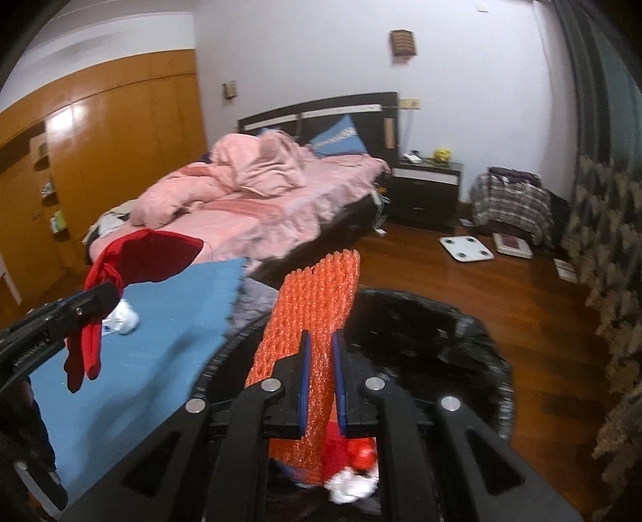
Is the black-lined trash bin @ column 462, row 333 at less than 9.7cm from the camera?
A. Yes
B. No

B

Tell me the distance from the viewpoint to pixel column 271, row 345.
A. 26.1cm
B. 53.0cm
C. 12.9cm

C

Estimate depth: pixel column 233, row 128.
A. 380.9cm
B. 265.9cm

B

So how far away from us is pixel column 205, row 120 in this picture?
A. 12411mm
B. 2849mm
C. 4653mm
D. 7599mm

B

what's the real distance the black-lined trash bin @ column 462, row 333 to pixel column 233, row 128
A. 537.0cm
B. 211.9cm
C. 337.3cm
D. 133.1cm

C

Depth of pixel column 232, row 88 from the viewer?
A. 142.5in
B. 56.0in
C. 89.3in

C

